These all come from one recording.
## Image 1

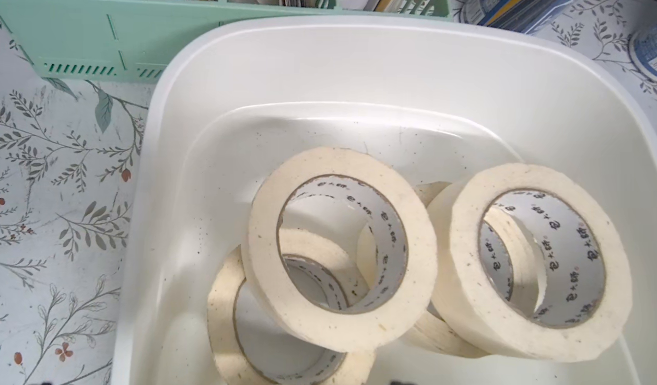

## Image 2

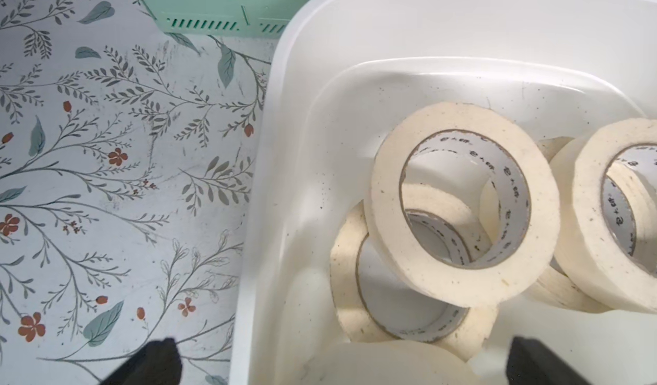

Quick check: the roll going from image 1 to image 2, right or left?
right
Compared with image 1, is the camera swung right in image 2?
no
